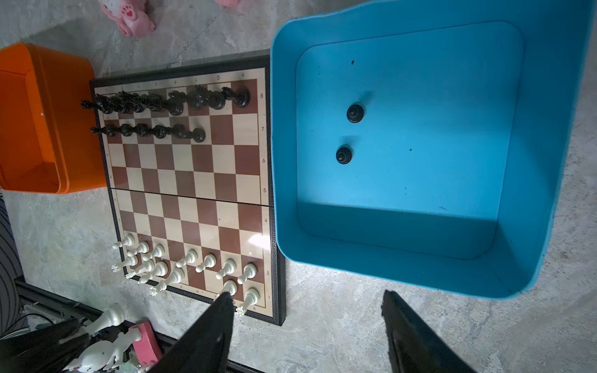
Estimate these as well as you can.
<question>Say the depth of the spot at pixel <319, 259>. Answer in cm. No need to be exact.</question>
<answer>19</answer>
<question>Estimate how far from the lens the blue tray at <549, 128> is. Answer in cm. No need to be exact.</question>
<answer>13</answer>
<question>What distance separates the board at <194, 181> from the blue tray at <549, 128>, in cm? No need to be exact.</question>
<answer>32</answer>
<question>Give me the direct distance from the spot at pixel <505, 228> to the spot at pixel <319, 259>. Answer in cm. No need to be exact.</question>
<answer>15</answer>
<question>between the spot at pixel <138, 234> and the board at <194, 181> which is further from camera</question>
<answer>spot at pixel <138, 234></answer>
